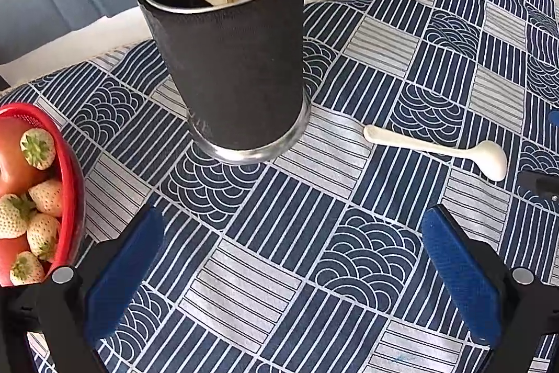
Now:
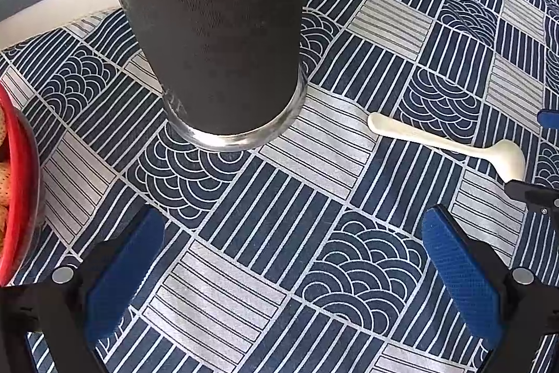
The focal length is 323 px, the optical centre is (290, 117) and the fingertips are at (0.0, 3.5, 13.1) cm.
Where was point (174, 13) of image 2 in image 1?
[205, 56]
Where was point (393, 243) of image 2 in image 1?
[390, 233]
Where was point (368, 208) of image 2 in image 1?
[368, 205]
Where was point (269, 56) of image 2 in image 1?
[278, 86]
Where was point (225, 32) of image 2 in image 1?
[242, 69]
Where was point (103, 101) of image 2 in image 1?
[134, 126]
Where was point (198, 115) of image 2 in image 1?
[220, 135]
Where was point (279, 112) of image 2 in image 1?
[288, 129]
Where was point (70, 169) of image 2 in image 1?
[108, 186]
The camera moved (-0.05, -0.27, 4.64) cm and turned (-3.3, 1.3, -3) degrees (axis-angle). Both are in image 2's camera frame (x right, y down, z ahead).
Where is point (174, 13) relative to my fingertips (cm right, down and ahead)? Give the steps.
Same point in image 1: (205, 56)
Lens distortion: too large to triangulate
Estimated depth ≈ 12.7 cm
Right of the camera ≈ -5.0 cm
Down from the camera ≈ -4.5 cm
From the fingertips = (right, down, depth) - fingertips = (-5.0, -4.5, 12.7) - (0.0, 3.5, 13.1) = (-5.0, -8.0, -0.4) cm
Between the fingers? no
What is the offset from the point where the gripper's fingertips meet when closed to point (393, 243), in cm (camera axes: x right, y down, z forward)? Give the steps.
Same point in image 1: (390, 233)
Lens distortion: noticeable, but triangulation still works here
With the camera's turn undone = (390, 233) rotated by (3.3, -1.3, 3) degrees = (375, 216)
Disparity in y = 216 - 243 = -27 px
Pixels from centre = 216 - 117 = 99 px
Depth = (focal length * move down - pixels from centre * move ahead) / disparity = (323 * (-0.27) - 99 * 4.64) / (-27) = (-87.21 - 459.36) / (-27) = -546.57 / (-27) = 20.2 cm
Right of the camera ≈ 7.1 cm
Down from the camera ≈ 8.7 cm
From the fingertips = (right, down, depth) - fingertips = (7.1, 8.7, 20.2) - (0.0, 3.5, 13.1) = (7.1, 5.2, 7.1) cm
Between the fingers? no
